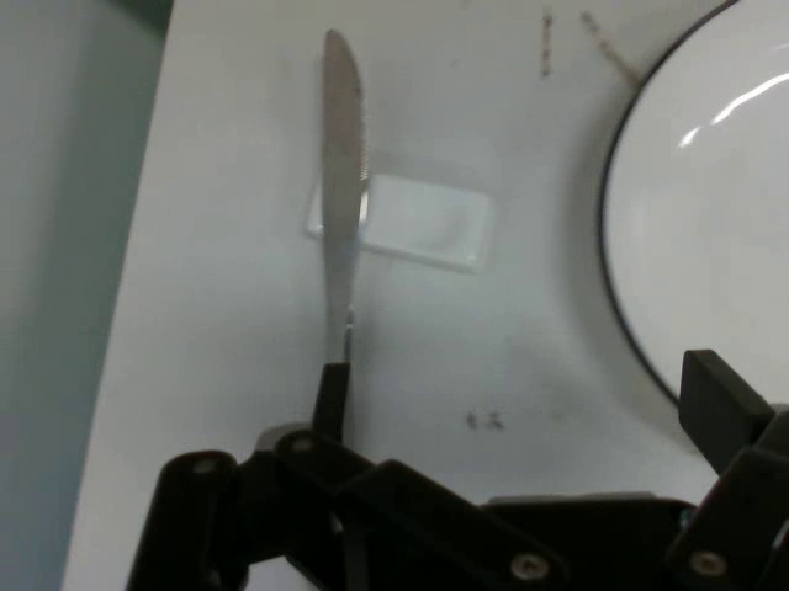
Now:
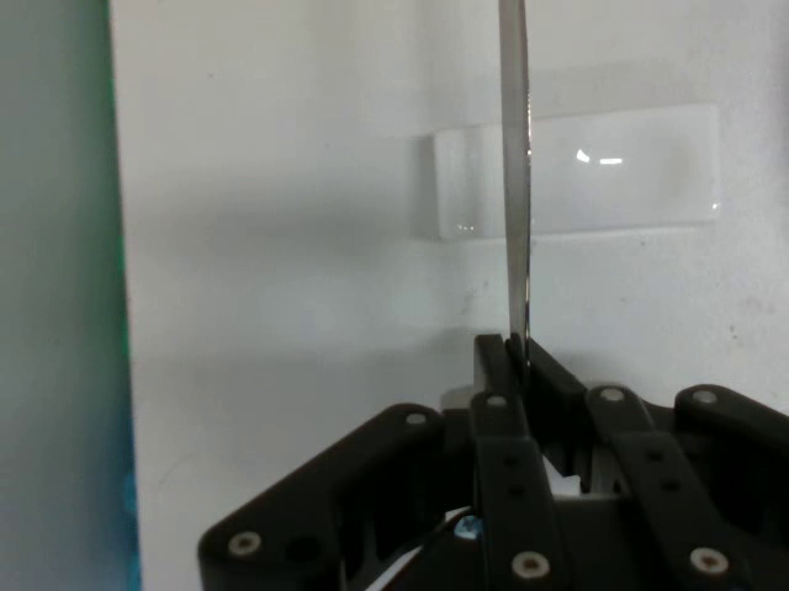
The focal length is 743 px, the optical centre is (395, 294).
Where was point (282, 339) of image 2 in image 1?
[216, 301]
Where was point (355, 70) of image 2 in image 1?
[300, 128]
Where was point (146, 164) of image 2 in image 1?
[156, 170]
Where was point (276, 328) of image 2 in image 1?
[214, 293]
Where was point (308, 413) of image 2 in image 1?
[221, 356]
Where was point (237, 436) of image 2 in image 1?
[171, 366]
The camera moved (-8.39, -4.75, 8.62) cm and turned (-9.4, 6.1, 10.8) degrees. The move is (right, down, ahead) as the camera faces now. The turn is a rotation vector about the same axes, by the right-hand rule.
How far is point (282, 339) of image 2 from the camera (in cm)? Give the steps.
Same point in image 1: (216, 301)
Lens distortion: small
With the camera's turn undone = (216, 301) rotated by (9.4, -6.1, -10.8) degrees = (121, 220)
Disparity in x = 121 - 282 = -161 px
Pixels from centre = 121 - 395 = -274 px
Depth = (focal length × move right - pixels from centre × move ahead) / disparity = (743 × (-8.39) - (-274) × 8.62) / (-161) = (-6233.77 - (-2361.88)) / (-161) = -3871.89 / (-161) = 24.0 cm
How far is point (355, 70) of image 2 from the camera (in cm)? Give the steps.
Same point in image 1: (300, 128)
Lens distortion: small
With the camera's turn undone = (300, 128) rotated by (9.4, -6.1, -10.8) degrees = (168, 20)
Disparity in x = 168 - 355 = -187 px
Pixels from centre = 168 - 395 = -227 px
Depth = (focal length × move right - pixels from centre × move ahead) / disparity = (743 × (-8.39) - (-227) × 8.62) / (-187) = (-6233.77 - (-1956.74)) / (-187) = -4277.03 / (-187) = 22.9 cm
